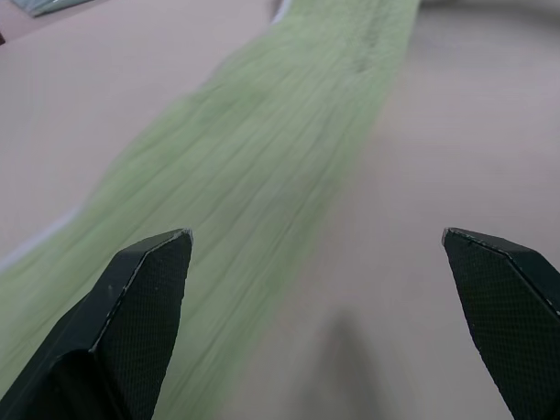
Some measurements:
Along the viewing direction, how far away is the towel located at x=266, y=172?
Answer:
18.1 cm.
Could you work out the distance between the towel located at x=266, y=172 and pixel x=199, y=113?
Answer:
7.5 cm.
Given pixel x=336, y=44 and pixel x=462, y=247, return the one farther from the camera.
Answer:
Pixel x=336, y=44.
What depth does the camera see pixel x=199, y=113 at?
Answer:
22.6 cm.
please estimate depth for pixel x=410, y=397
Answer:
10.8 cm.
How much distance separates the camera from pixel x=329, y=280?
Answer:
13.8 cm.
